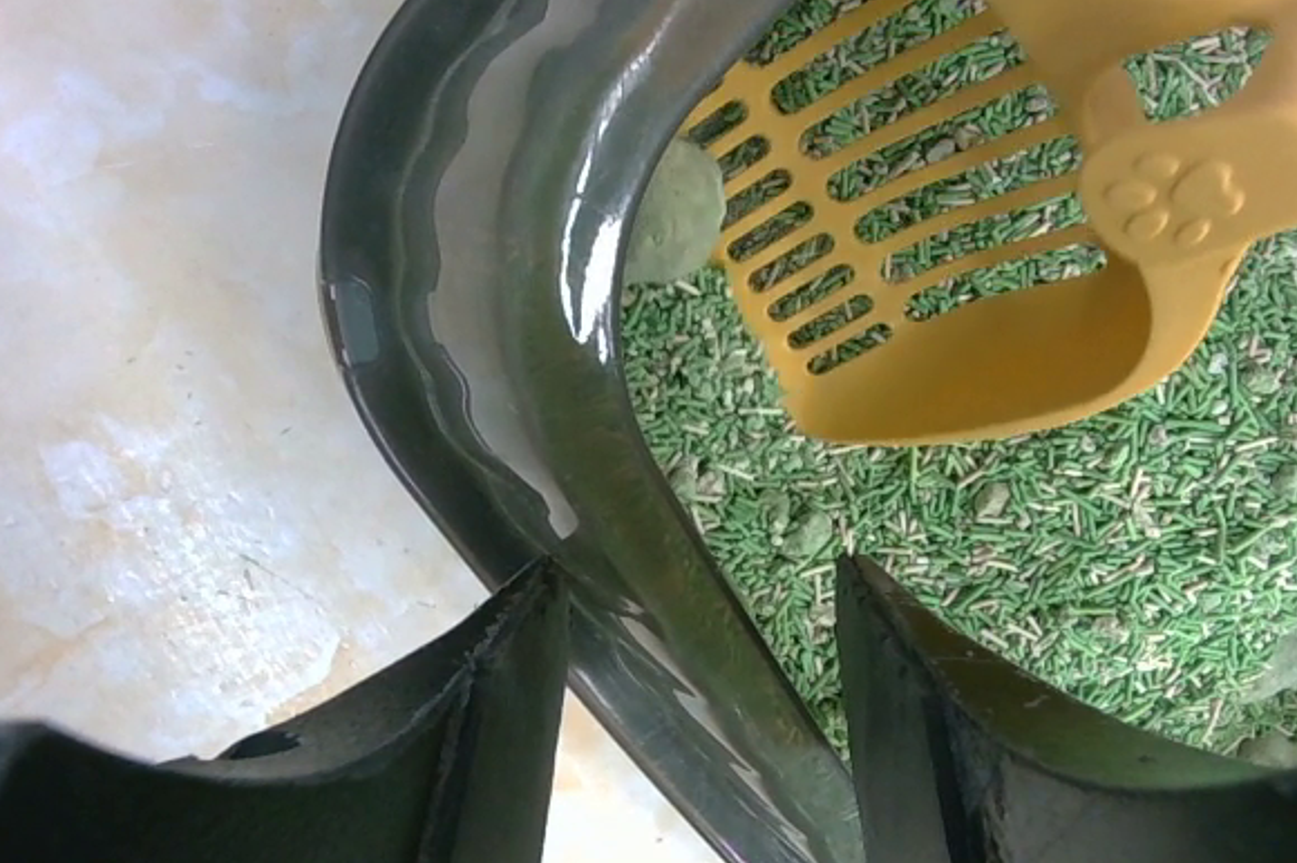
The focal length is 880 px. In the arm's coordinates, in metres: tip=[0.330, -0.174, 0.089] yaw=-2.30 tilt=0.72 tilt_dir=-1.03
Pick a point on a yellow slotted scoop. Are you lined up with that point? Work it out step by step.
Yellow slotted scoop: pixel (904, 332)
Going straight down, the gripper lands at: (705, 578)
Error right in the image ≈ 0.057 m
Error up in the image ≈ 0.039 m
Image right, in the arm's axes = (cos(yaw), sin(yaw)) = (cos(-2.30), sin(-2.30)) = (-0.666, -0.746)
Image up, in the arm's axes = (-sin(yaw), cos(yaw)) = (0.746, -0.666)
Move = error right × image right + error up × image up = 0.057 × (-0.666, -0.746) + 0.039 × (0.746, -0.666) = (-0.009, -0.068) m
Target = tip + move = (0.330, -0.174) + (-0.009, -0.068) = (0.321, -0.242) m
Distance to move = √((-0.009)² + (-0.068)²) = 0.069 m
Lined up (within 0.02 m)? 0.069 ≥ 0.02, so no
